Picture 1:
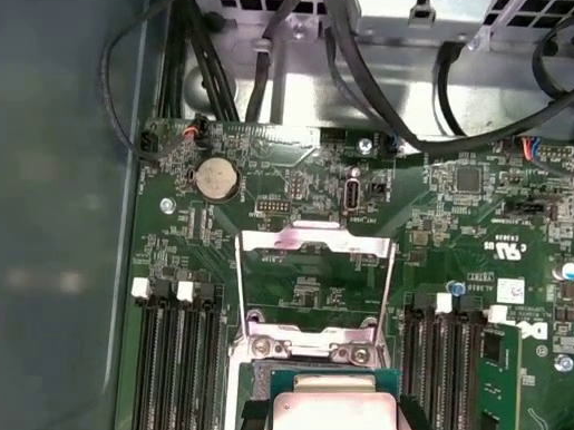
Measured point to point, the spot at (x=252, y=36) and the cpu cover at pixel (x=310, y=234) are 4.6 inches apart.
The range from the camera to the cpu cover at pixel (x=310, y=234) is 8.3 inches.
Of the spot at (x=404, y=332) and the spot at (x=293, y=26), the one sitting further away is the spot at (x=293, y=26).
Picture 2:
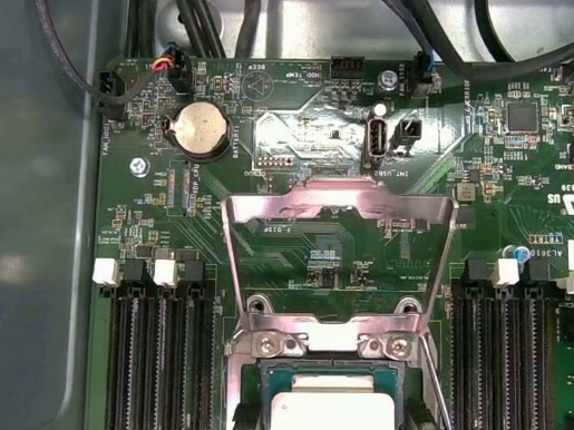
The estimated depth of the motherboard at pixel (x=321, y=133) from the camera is 6.7 inches.
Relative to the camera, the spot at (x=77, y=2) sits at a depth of 6.4 inches.
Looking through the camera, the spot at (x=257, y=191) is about 6.6 inches away.
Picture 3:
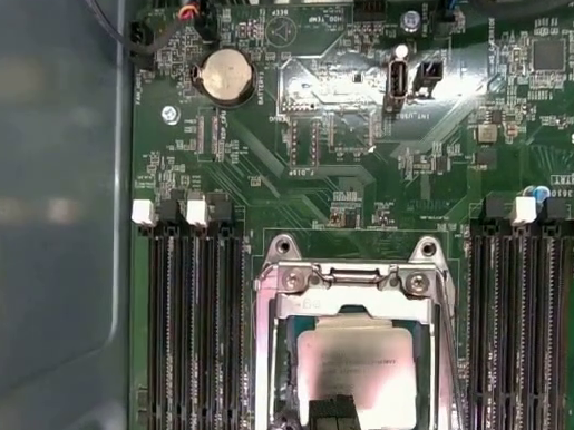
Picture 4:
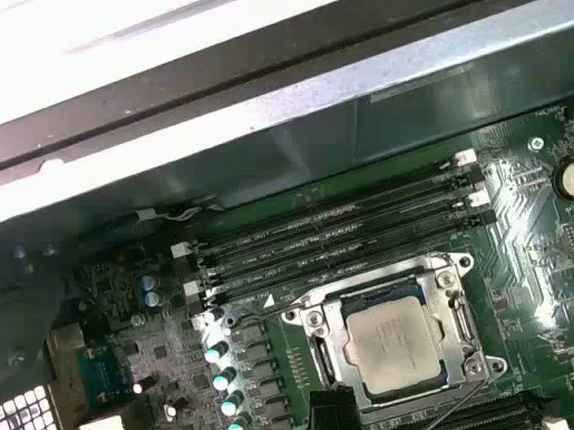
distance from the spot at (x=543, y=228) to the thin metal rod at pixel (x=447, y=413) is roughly 4.2 inches
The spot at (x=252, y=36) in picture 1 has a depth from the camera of 9.7 inches.
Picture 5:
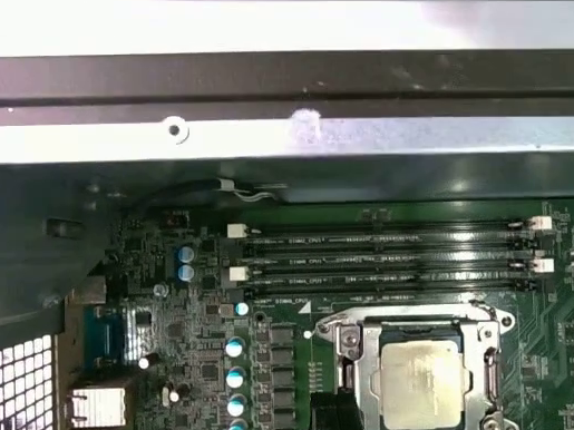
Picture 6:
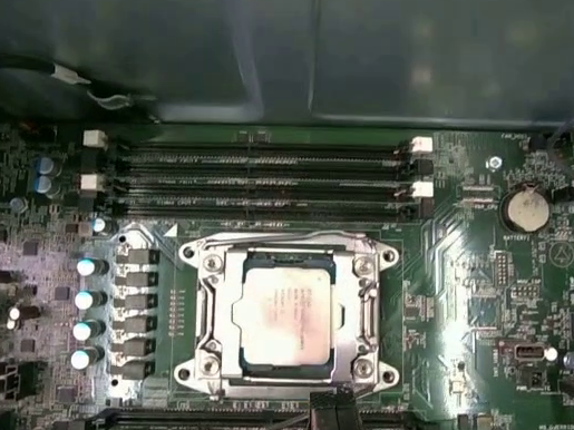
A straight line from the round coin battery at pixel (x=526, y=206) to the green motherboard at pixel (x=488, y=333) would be 2.5 inches long.
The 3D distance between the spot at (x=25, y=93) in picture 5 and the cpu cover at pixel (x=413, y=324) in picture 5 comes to 7.5 inches.
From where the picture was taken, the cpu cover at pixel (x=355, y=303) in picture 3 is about 6.4 inches away.
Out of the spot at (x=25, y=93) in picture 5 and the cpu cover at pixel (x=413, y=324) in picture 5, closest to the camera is the spot at (x=25, y=93) in picture 5.
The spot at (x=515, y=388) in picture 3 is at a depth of 6.2 inches.
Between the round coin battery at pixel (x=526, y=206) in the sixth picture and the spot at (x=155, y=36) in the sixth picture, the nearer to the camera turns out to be the spot at (x=155, y=36) in the sixth picture.
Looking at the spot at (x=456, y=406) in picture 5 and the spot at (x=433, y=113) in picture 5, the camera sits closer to the spot at (x=433, y=113) in picture 5.
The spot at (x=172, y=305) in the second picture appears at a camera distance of 6.3 inches.
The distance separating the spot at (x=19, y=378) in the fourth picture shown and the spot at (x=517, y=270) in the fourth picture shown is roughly 9.4 inches.
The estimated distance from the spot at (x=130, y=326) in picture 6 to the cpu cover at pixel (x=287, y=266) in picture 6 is 3.0 inches.
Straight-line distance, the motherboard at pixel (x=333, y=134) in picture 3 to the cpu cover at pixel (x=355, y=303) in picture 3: 2.6 inches.
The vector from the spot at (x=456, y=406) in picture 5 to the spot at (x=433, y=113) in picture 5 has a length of 7.1 inches.
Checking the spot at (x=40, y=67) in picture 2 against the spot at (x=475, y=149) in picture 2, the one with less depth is the spot at (x=40, y=67) in picture 2.
